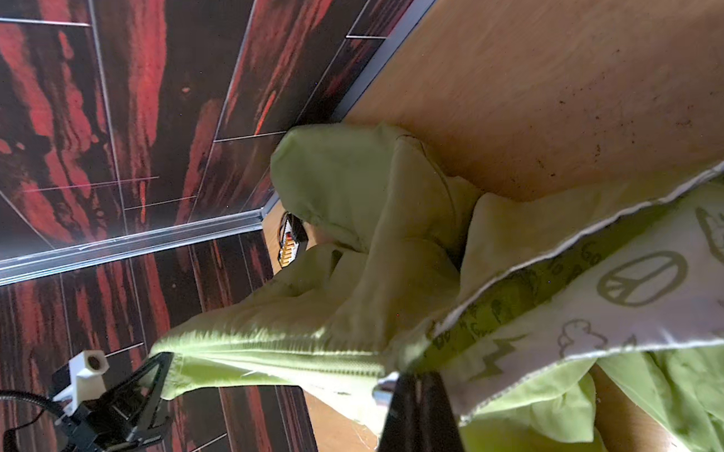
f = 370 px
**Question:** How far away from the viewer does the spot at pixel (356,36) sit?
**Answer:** Estimated at 41.7 centimetres.

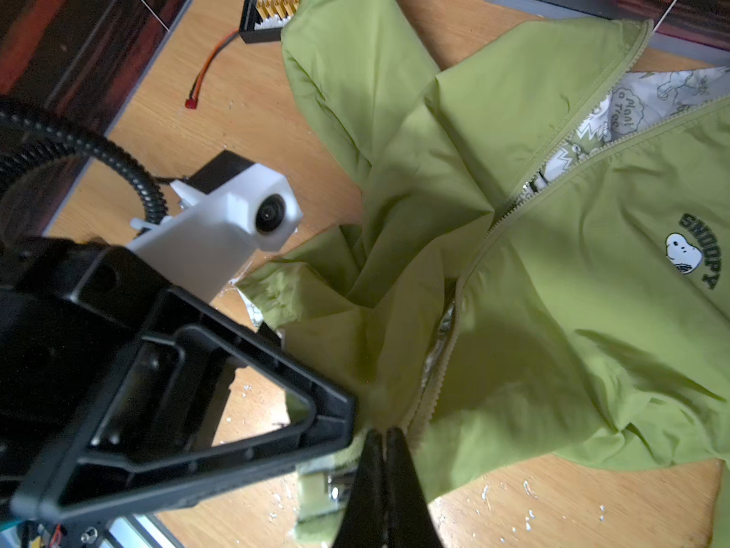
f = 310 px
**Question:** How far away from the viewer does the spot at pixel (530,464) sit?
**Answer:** Estimated at 28.2 centimetres.

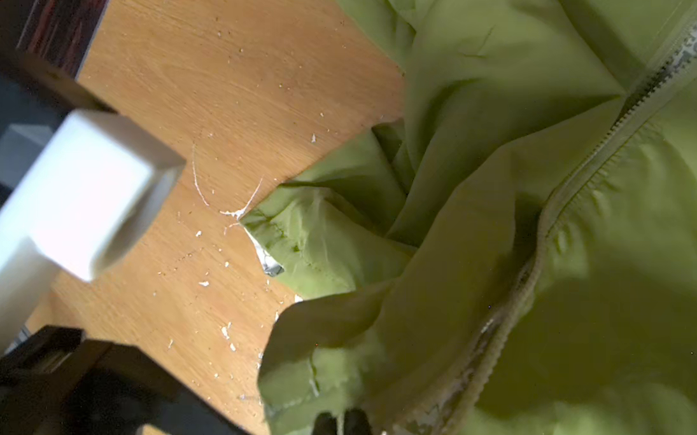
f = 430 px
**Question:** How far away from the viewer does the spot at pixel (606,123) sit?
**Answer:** Estimated at 21.8 centimetres.

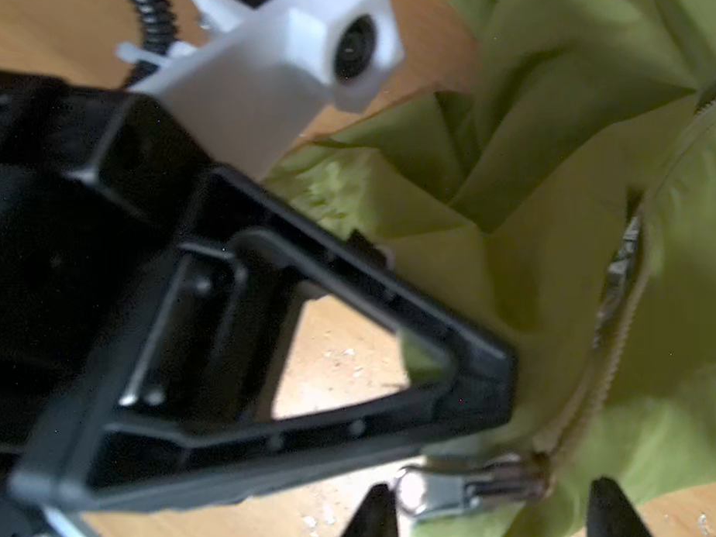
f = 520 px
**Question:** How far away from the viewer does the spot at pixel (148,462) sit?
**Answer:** Estimated at 10.3 centimetres.

